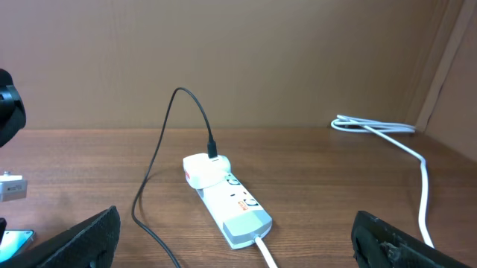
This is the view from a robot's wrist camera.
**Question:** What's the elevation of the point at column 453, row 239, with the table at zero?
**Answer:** ~0.0 cm

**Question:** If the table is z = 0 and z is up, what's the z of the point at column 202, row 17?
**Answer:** ~26.9 cm

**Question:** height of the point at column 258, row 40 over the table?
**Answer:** ~22.5 cm

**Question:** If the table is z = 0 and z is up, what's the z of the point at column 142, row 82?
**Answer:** ~12.0 cm

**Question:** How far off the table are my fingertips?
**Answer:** ~18.9 cm

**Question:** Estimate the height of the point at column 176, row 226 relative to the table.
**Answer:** ~0.0 cm

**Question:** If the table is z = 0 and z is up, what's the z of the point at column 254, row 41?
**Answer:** ~22.0 cm

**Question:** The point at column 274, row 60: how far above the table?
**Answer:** ~17.8 cm

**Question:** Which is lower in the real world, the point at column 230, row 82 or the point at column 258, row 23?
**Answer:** The point at column 230, row 82

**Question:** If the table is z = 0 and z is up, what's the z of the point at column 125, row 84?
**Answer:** ~11.5 cm

